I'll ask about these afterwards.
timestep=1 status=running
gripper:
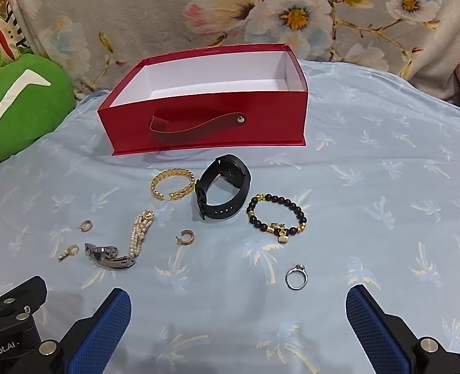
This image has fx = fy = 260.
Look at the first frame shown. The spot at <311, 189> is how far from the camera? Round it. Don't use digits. Thirty-two centimetres.
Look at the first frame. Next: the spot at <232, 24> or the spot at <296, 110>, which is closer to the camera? The spot at <296, 110>.
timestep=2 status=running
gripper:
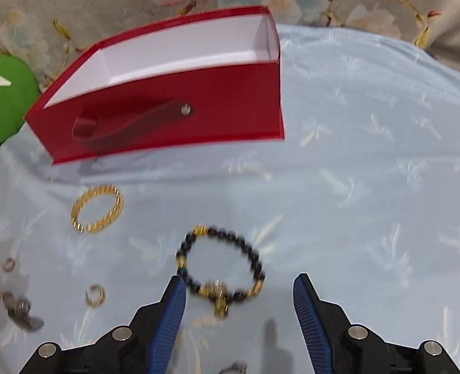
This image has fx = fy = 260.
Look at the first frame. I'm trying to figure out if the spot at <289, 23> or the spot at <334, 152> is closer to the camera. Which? The spot at <334, 152>.
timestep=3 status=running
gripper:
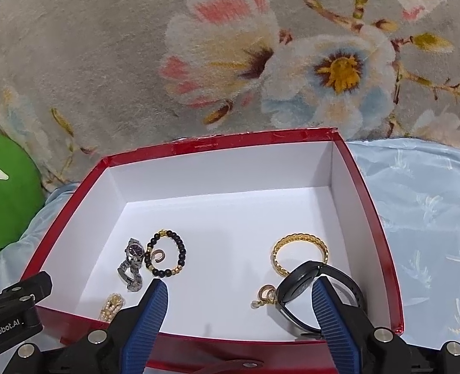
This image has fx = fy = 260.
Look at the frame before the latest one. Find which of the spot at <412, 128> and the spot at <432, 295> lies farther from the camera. The spot at <412, 128>.
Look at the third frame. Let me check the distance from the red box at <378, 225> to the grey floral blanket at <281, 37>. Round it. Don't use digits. Twenty-seven centimetres.
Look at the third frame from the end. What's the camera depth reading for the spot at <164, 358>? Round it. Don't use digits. Eighteen centimetres.
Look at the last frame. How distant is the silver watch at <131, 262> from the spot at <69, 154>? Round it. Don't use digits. Thirty-one centimetres.
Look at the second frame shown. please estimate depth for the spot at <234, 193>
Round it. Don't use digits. Twenty-three centimetres.
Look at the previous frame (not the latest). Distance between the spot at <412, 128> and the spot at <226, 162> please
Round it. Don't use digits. Twenty-five centimetres.
